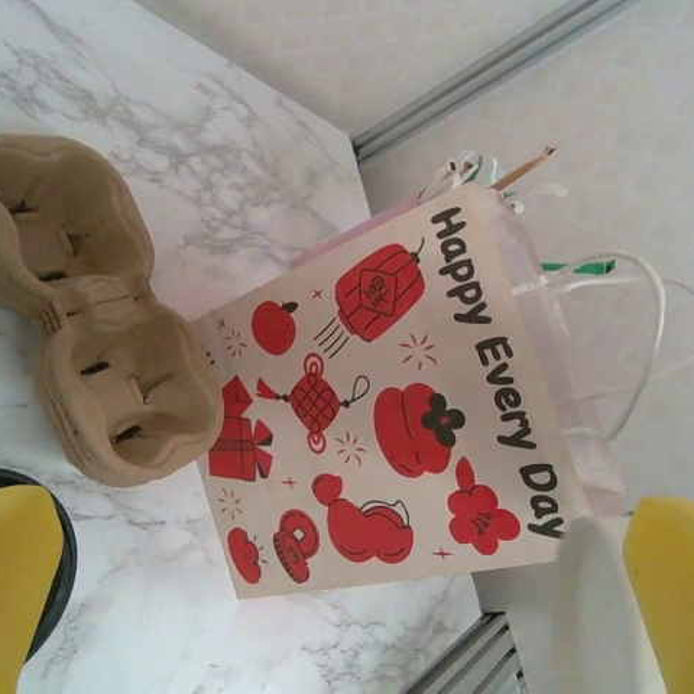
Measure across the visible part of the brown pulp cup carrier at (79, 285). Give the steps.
Actual size ≈ 21.3 cm
Edge pixels: (6, 134), (171, 472)
Size in pixels = √((171 - 6)² + (472 - 134)²) = 376 px
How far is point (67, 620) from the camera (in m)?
0.32
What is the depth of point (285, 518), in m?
0.39
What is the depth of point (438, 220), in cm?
31.5
